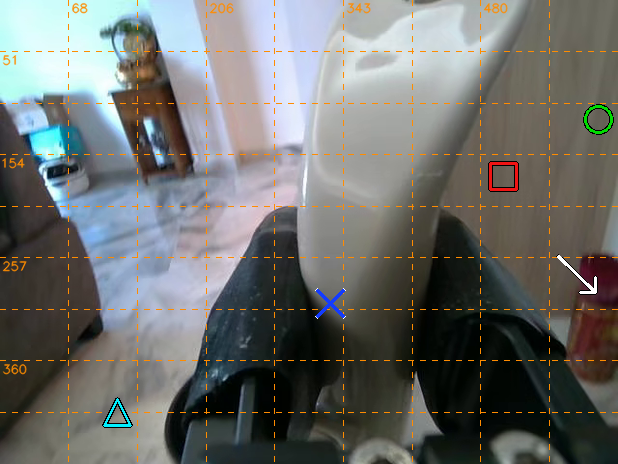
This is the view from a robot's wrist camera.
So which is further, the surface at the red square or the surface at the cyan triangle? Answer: Of the surface at the red square and the surface at the cyan triangle, the more distant from the viewpoint is the surface at the cyan triangle.
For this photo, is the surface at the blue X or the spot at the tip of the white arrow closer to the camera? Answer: The nearer to the camera, of the surface at the blue X and the spot at the tip of the white arrow, is the surface at the blue X.
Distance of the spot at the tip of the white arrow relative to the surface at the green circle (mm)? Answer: The distance of the surface at the green circle from the spot at the tip of the white arrow is about 357 mm.
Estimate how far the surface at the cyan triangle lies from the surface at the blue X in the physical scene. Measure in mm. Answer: Going straight from the surface at the blue X to the surface at the cyan triangle covers 1242 mm.
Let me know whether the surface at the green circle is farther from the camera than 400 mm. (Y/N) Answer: Y.
